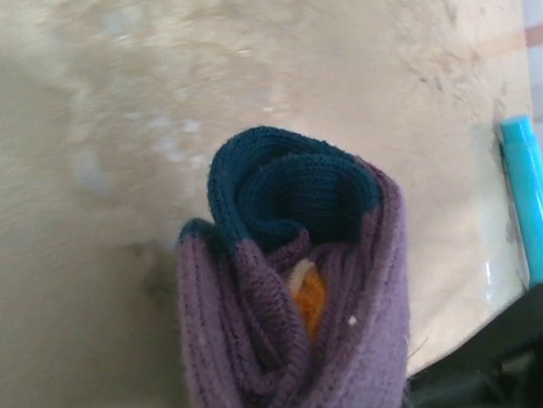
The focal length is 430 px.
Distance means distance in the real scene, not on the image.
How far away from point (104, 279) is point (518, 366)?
13.4 centimetres

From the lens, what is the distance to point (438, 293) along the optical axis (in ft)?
0.862

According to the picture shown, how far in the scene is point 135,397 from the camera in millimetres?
108

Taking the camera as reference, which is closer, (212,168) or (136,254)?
(212,168)

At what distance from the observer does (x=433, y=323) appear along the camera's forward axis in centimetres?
25.3

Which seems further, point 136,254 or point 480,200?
point 480,200

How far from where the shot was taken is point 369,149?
8.23 inches

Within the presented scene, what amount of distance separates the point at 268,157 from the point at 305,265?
0.029m

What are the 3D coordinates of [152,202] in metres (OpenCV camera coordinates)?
(-0.032, 0.000, 0.117)

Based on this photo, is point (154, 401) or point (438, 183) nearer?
point (154, 401)

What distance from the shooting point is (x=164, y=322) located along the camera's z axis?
116mm

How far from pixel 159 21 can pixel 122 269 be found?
0.228 ft

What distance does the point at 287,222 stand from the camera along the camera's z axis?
0.092m

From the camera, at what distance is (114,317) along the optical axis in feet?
0.347

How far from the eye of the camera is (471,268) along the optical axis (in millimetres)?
316

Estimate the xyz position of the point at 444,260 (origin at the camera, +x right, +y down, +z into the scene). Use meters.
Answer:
(0.114, 0.037, 0.275)

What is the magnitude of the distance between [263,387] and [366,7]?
0.676 feet
